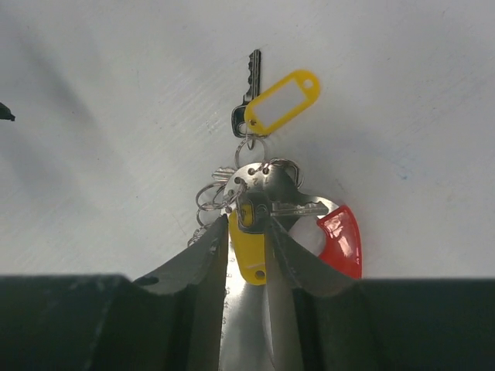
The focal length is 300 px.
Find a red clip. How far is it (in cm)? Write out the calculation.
Position in the image: (341, 254)
Endpoints: (325, 243), (359, 241)
Size in the image = √((359 − 325)² + (243 − 241)²) = 34 px
True size ≈ 2.0 cm
Distance = focal length × true size / size in the image = 300 × 2.0 / 34 = 17.6 cm
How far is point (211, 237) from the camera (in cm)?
11.4
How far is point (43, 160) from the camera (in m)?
0.202
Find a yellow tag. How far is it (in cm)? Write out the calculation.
Position in the image: (296, 92)
Endpoints: (249, 125), (316, 78)
Size in the image = √((316 − 249)² + (125 − 78)²) = 82 px
True size ≈ 4.9 cm
Distance = focal length × true size / size in the image = 300 × 4.9 / 82 = 17.9 cm
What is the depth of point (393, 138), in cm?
17.6
